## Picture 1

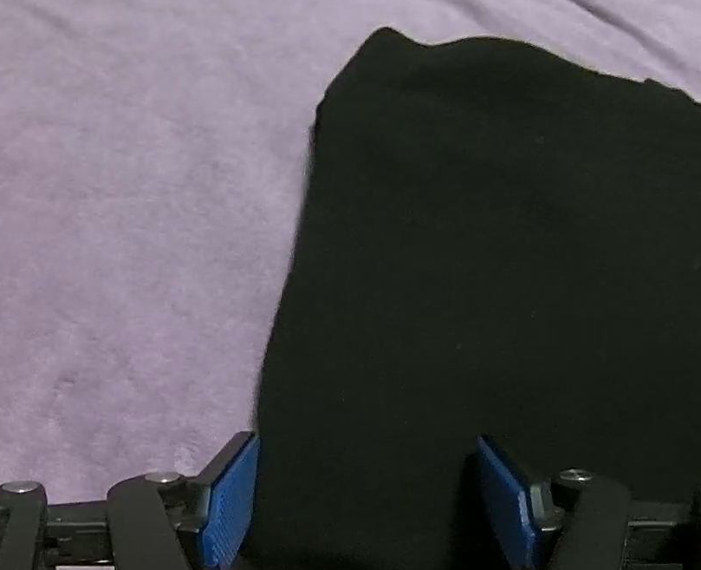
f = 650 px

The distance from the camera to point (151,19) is 12.9 inches.
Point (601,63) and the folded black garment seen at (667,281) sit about 8.0 inches from each other.
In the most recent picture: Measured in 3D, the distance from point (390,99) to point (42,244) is 6.0 inches.
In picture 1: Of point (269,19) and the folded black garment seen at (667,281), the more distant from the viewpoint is point (269,19).
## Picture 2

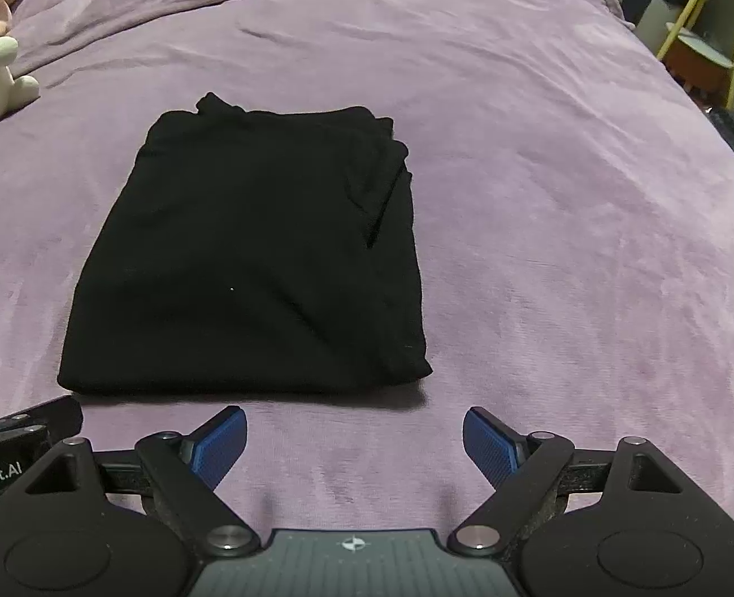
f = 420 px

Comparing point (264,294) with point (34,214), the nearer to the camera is point (264,294).
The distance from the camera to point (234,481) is 7.5 inches.
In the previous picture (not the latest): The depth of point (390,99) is 10.6 inches.
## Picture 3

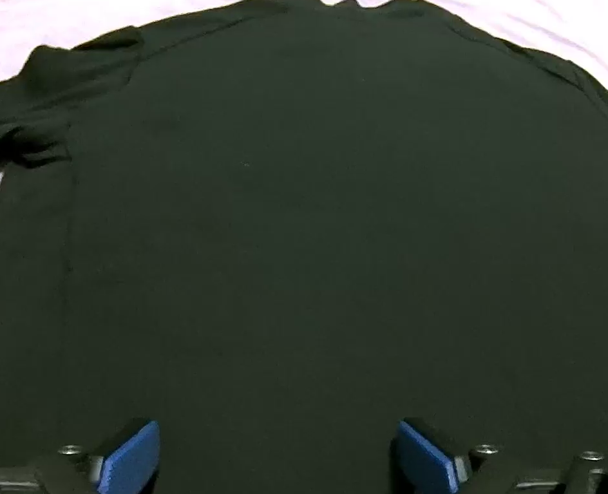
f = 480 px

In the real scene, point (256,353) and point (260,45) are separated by 9.8 inches, point to point.
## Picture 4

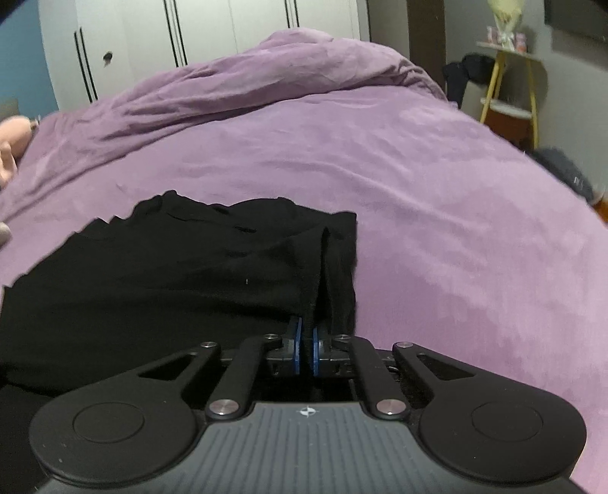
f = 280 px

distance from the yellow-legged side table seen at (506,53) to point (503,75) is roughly 14.8 inches
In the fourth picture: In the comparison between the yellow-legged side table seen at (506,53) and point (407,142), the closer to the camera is point (407,142).
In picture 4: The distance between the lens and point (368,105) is 20.1 inches.
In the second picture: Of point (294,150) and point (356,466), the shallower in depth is point (356,466).
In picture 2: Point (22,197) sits 13.4 inches from the camera.
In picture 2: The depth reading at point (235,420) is 4.7 inches.
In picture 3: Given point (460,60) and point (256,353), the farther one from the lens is point (460,60).
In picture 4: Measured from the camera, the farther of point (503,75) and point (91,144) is point (503,75).
